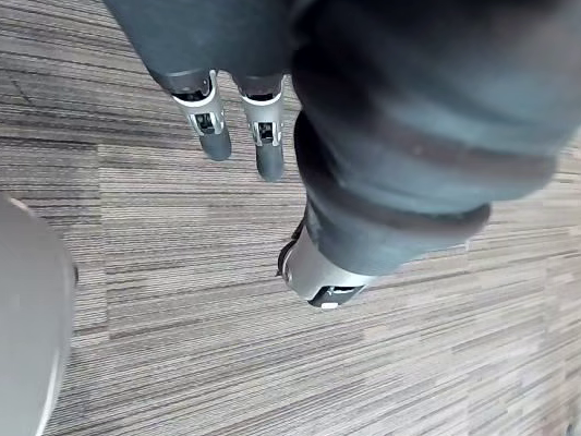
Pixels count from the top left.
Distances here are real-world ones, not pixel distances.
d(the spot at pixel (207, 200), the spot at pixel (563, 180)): 131.2 centimetres
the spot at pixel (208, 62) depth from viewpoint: 9.4 centimetres
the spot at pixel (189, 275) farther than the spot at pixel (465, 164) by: 46.9 centimetres
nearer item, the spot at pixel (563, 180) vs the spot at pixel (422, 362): the spot at pixel (422, 362)
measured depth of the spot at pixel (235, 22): 7.7 centimetres
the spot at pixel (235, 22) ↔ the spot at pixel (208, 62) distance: 2.0 centimetres
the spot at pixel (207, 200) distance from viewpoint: 53.7 centimetres
